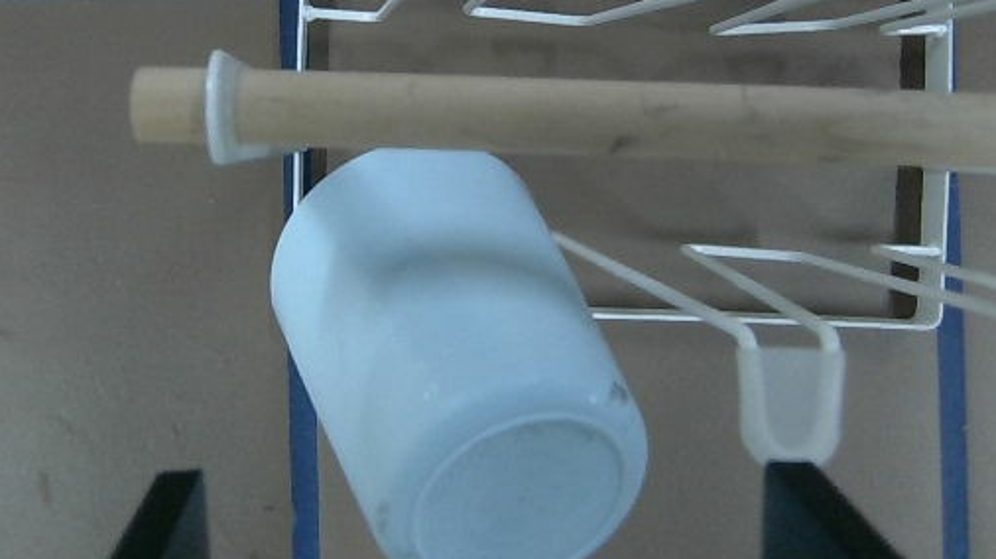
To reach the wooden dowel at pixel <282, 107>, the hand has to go left.
